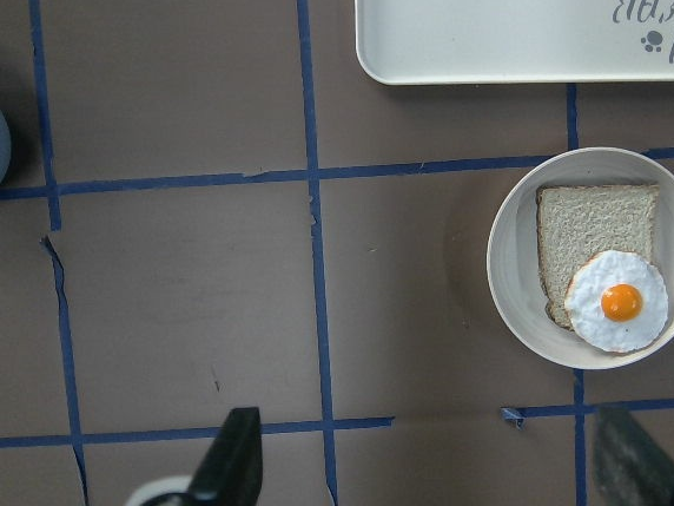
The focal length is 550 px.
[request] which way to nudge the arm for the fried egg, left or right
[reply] right
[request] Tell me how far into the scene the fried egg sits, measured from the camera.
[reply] 48.2 centimetres
